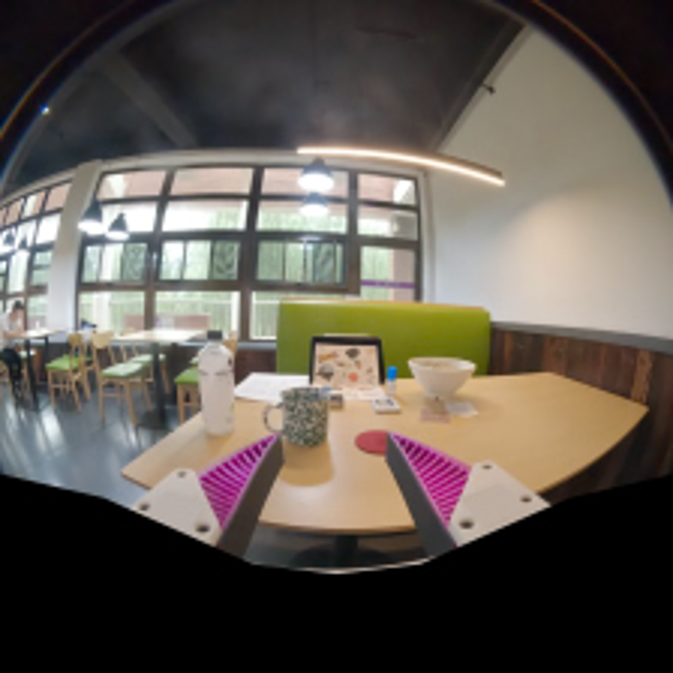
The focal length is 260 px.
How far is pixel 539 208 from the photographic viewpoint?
113.8cm

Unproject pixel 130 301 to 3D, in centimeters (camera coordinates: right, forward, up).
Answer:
(-280.5, 268.5, 44.7)

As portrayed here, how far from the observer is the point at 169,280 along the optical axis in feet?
9.31

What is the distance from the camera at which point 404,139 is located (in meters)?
2.51

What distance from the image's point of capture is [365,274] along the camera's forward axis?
129.03 inches

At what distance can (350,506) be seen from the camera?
0.959 ft

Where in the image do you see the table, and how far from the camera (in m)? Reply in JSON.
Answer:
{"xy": [527, 422], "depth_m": 0.511}

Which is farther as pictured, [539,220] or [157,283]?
[157,283]

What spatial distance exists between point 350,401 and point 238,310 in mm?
2721

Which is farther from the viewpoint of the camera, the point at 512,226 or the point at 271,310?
the point at 271,310

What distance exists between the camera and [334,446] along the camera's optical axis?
18.47 inches

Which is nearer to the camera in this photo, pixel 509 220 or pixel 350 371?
pixel 350 371

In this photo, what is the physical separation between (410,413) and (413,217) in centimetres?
333.3

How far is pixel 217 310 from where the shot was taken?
3.03 metres

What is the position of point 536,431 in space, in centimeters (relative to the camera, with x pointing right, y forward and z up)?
(46.8, 45.1, -22.7)

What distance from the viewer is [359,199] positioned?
10.356ft

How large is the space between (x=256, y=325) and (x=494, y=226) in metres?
2.78

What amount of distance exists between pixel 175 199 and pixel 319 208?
2.04 meters
